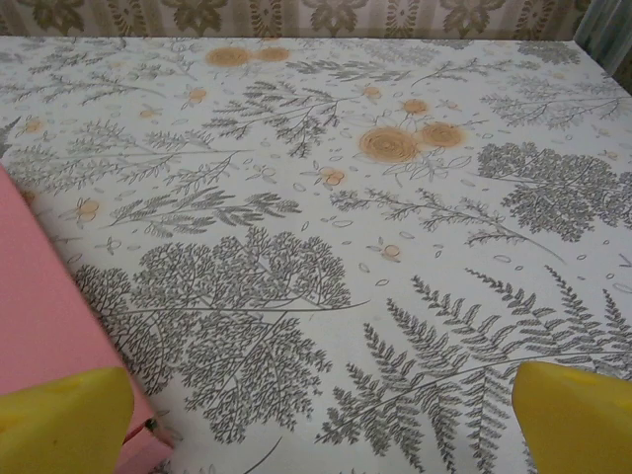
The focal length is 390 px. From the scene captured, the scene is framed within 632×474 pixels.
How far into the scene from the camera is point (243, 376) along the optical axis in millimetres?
163

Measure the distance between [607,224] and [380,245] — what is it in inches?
5.40

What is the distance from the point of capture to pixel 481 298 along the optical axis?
189 mm

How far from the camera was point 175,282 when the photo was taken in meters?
0.19

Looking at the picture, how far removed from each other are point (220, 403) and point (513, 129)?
268 mm

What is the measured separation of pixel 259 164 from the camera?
0.825 ft

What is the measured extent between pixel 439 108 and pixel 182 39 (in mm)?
252

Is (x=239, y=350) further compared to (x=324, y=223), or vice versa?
(x=324, y=223)

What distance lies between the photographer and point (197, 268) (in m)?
0.20

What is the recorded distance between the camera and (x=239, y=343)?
172 millimetres

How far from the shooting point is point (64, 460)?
0.07m

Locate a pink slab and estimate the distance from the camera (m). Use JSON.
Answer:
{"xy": [43, 326], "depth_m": 0.145}

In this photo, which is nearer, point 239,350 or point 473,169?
point 239,350

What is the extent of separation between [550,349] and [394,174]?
0.13m

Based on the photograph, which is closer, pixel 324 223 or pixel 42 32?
pixel 324 223

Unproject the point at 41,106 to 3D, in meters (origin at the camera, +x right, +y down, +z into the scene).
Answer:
(-0.211, -0.099, 0.290)

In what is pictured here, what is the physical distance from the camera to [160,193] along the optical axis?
23.3 cm

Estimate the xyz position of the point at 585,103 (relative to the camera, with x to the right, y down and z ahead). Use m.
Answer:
(0.217, -0.109, 0.311)
